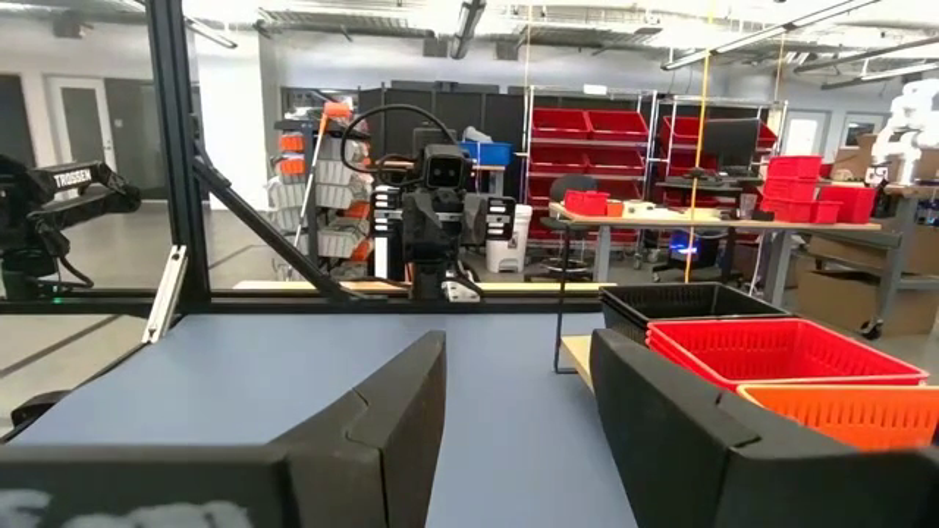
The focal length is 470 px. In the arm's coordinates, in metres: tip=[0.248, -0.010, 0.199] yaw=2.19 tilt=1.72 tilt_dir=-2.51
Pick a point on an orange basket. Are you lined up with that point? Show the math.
Orange basket: at (875, 417)
Going straight down, the gripper lands: below the image
Gap right in the image ≈ 0.244 m
Gap up in the image ≈ 0.166 m
Image right, in the arm's axes = (cos(yaw), sin(yaw)) = (cos(2.19), sin(2.19)) = (-0.580, 0.814)
Image up, in the arm's axes = (-sin(yaw), cos(yaw)) = (-0.814, -0.580)
Move = gap right × image right + gap up × image up = 0.244 × (-0.580, 0.814) + 0.166 × (-0.814, -0.580) = (-0.277, 0.102) m
Goal = tip + move = (0.248, -0.010) + (-0.277, 0.102) = (-0.029, 0.092) m
Length of the move = √((-0.277)² + 0.102²) = 0.295 m
Lined up (within 0.02 m)? 0.295 ≥ 0.02, so no
